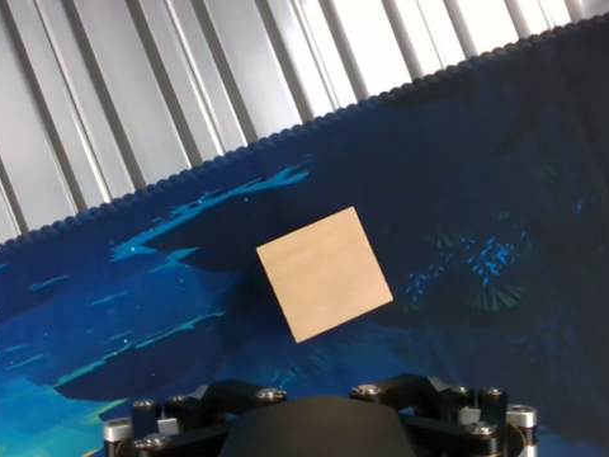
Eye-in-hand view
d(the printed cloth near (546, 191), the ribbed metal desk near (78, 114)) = 0.325 metres.
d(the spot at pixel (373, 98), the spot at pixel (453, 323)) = 0.165 metres.
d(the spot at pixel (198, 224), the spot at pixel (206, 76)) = 0.101 metres.
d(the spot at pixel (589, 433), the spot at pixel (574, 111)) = 0.225 metres.
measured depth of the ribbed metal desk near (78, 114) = 0.392 metres.
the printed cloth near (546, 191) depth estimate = 0.397 metres.
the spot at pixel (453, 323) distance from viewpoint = 0.391 metres.
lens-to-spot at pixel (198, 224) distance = 0.390 metres.
